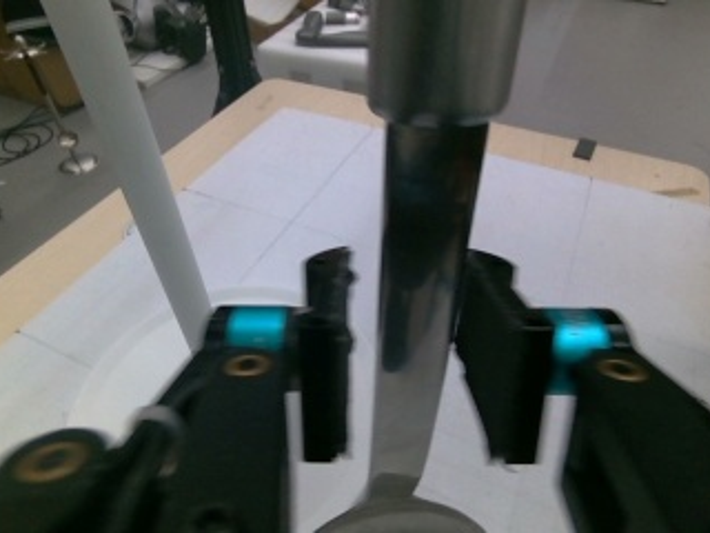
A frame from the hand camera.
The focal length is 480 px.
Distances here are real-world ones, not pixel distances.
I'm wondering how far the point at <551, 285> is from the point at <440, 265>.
About 36.3 cm.
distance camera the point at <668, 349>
About 36.1 cm.
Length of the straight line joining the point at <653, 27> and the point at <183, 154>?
About 301.1 cm.
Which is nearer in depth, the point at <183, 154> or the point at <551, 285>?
The point at <551, 285>.
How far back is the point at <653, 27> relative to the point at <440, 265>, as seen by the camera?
About 255.2 cm.
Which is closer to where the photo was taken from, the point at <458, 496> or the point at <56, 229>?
The point at <458, 496>.
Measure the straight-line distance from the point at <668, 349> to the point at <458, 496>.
About 20.4 cm.
